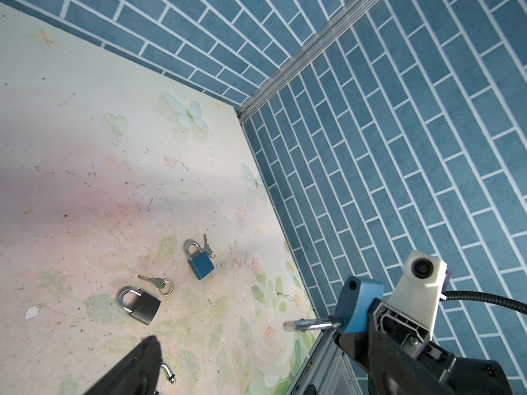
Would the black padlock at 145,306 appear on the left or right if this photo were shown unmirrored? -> left
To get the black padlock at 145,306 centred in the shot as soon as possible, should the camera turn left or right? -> left
